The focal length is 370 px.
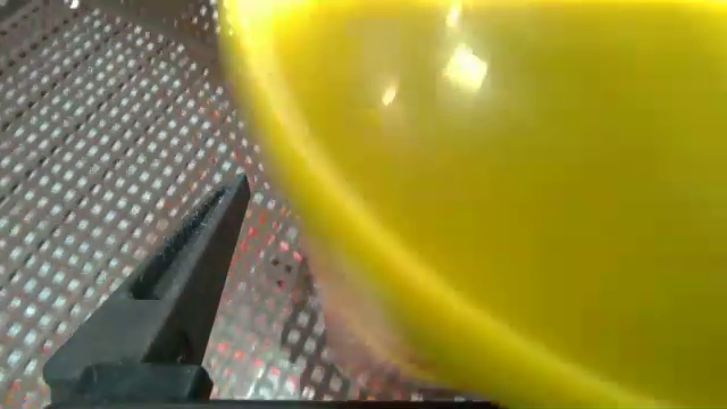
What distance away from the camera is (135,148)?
26.4cm

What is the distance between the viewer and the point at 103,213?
0.255 m

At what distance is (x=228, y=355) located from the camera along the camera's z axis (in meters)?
0.249

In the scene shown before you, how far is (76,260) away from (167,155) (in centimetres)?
9.0

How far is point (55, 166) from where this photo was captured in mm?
256

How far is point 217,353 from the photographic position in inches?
9.85

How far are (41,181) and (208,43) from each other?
153 millimetres

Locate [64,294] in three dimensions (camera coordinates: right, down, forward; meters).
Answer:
(-0.194, 0.055, 0.240)

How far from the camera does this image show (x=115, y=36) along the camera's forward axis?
28.9 centimetres

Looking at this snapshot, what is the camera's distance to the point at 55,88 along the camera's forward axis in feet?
0.889

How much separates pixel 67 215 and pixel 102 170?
3.7 cm

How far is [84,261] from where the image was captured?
9.70 inches

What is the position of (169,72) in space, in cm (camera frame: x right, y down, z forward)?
(-14.9, -10.4, 28.5)

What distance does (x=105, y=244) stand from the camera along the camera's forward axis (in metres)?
0.250

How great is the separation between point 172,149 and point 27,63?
12.7cm

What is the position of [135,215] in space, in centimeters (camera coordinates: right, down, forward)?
(-15.9, 0.4, 25.9)

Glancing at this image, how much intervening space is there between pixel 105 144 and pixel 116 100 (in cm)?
3.5

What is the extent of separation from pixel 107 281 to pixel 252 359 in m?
0.110
